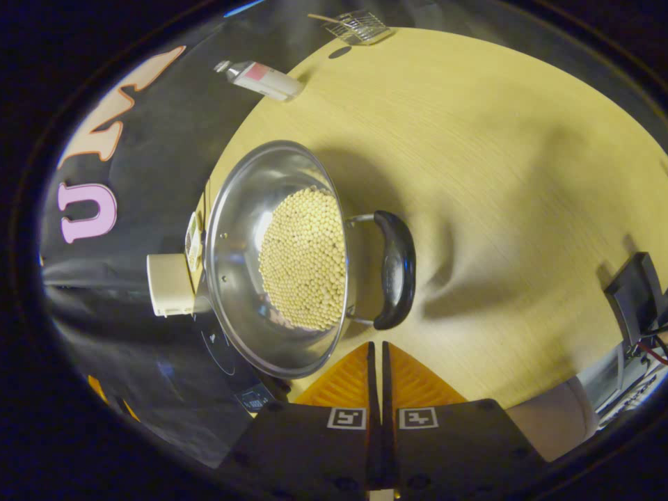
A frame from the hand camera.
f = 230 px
The z-distance from the camera to pixel (225, 254) is 31cm.
Pixel (419, 372) appears at a camera distance of 9cm.
The scene depth at pixel (305, 311) is 27cm.
Comparing how far pixel (511, 400) and pixel (261, 362) are from the camera, the farther is pixel (261, 362).
Between pixel (305, 311) and pixel (356, 346), the distance is 8cm.
Straight-line distance, pixel (511, 400) to pixel (538, 375): 4cm.
The actual distance between pixel (225, 254) and pixel (419, 372) is close to 31cm.
